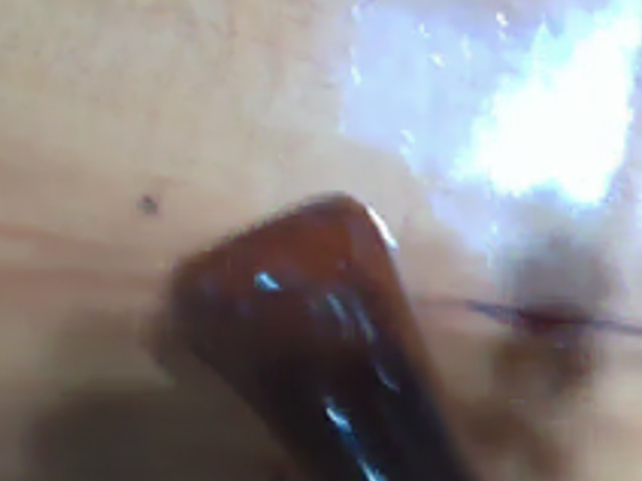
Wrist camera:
[request] Work out how far pixel x=271, y=34 is from the camera's viewpoint. Roughly is fine. Tell me briefly.
[reply] Looks like 14 in.
[request] Tell me how far into the scene pixel x=370, y=34 sits, measured from the camera. Roughly is fine. Tell me briefly.
[reply] 14 in, roughly.
[request] 20 in: is pixel x=380, y=37 farther than that from the camera? Write 1 for yes and 0 for no.
[reply] 0
